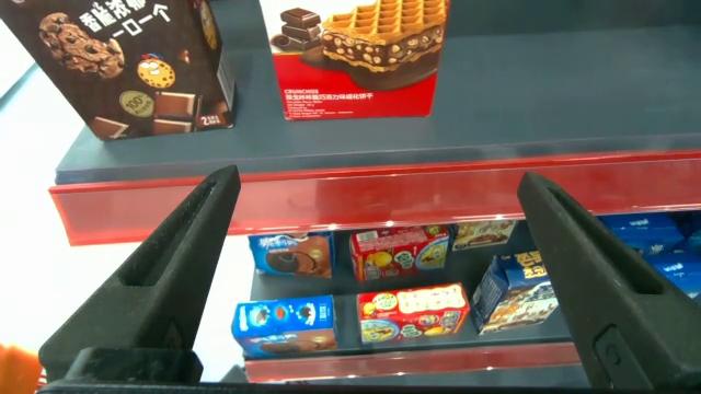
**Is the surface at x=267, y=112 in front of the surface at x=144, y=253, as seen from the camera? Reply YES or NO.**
NO.

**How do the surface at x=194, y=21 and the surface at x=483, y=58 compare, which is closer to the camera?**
surface at x=194, y=21

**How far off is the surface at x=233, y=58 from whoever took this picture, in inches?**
10.8

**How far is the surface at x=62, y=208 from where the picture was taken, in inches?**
8.0

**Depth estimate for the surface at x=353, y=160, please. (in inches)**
8.0

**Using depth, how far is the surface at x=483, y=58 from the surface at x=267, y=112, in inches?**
6.4

